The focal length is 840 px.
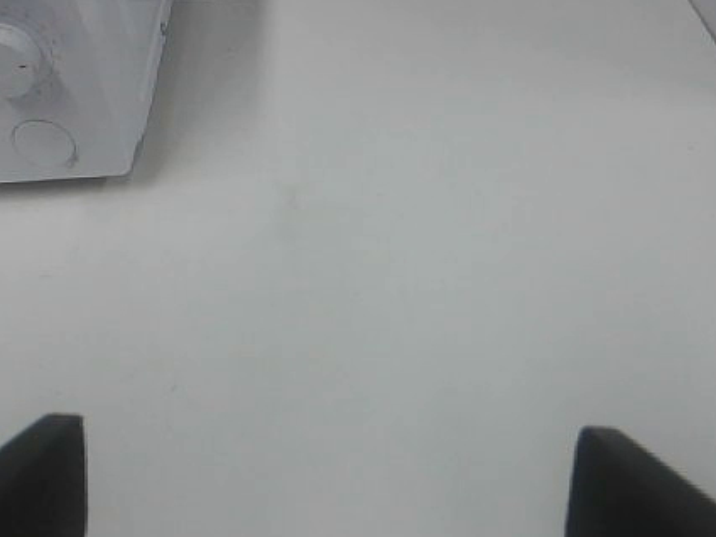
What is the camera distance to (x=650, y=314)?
0.46 m

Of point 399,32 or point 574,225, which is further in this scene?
point 399,32

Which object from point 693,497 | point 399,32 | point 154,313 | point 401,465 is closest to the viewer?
point 693,497

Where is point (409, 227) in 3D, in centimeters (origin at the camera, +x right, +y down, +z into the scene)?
(3.1, -2.5, 50.9)

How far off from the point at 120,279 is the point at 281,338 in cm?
10.8

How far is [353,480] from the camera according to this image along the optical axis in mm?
393

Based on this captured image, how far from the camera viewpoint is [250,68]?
0.63m

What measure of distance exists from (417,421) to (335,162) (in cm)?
20.6

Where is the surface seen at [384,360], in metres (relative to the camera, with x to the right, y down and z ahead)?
(0.014, 0.048, 0.441)

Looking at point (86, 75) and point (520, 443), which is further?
point (86, 75)

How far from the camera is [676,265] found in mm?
478

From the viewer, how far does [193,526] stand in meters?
0.38

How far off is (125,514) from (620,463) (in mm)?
324

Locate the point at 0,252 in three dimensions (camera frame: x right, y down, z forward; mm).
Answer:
(-216, -10, 509)

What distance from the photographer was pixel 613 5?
0.67 m

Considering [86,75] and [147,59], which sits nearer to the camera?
[86,75]

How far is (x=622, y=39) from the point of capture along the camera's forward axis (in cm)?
63.6

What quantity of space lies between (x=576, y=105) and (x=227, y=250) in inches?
10.34

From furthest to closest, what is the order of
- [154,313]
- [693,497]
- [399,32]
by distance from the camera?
[399,32]
[154,313]
[693,497]

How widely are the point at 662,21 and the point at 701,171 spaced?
0.575 ft

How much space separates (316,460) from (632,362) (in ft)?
0.55

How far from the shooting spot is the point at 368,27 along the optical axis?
0.67 meters

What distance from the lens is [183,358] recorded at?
0.45m
